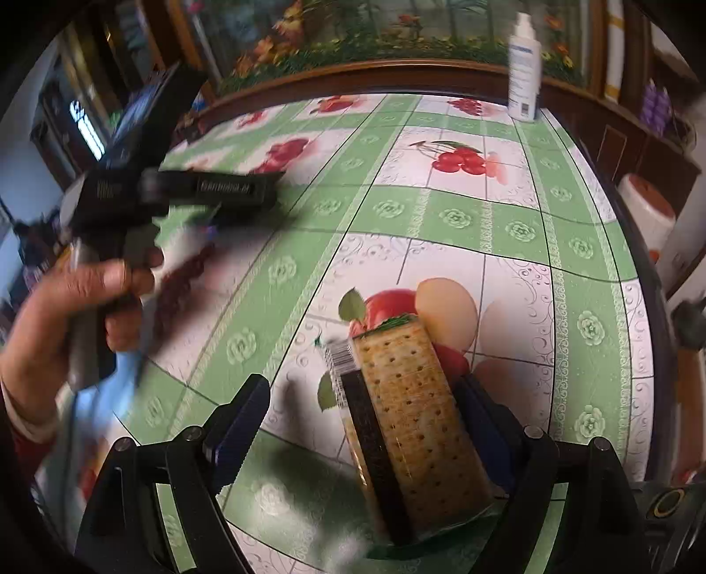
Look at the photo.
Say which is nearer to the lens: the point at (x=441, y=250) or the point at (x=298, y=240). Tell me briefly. The point at (x=441, y=250) is nearer.
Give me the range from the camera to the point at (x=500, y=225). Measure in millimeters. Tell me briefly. 167 mm, roughly.
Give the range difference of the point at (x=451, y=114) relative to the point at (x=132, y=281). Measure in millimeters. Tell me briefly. Around 156 mm deeper.
